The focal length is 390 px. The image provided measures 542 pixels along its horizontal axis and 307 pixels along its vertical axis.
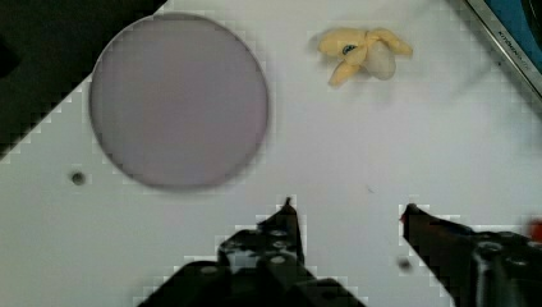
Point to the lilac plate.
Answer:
(178, 99)

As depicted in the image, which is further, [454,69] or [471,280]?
[454,69]

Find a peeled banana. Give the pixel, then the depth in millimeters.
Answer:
(363, 53), 542 millimeters

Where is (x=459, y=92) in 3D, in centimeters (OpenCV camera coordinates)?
(26.9, -8.3, 57.4)

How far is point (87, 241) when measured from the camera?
1.816 feet

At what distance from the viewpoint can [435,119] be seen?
57.2cm

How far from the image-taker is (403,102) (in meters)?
0.57

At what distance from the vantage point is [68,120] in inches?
21.85

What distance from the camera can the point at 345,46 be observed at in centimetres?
54.7

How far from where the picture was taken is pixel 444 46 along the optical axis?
1.885ft

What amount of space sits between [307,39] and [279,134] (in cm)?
14.4

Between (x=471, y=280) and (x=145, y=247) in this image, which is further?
(x=145, y=247)

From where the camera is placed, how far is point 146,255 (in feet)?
1.82

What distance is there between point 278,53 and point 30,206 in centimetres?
41.2

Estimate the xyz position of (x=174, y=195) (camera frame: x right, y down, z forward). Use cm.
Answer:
(-14.3, 6.4, 55.7)

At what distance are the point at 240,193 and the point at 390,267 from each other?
239 millimetres

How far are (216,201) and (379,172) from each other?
0.24 meters

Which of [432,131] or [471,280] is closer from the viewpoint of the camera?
[471,280]

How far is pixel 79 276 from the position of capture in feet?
1.81
